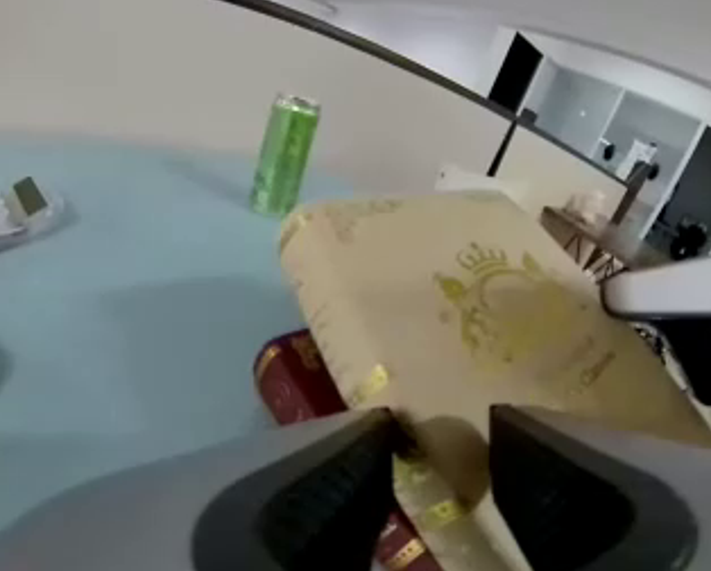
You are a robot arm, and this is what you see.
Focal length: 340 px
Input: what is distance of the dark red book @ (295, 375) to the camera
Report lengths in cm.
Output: 19.1 centimeters
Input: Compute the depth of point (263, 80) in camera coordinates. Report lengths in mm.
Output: 525 millimeters
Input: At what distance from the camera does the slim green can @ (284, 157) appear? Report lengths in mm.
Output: 387 millimeters
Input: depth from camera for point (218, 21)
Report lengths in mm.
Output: 430 millimeters
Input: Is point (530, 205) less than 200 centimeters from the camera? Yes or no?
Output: yes
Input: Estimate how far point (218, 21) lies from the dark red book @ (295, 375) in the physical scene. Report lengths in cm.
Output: 53.7 centimeters
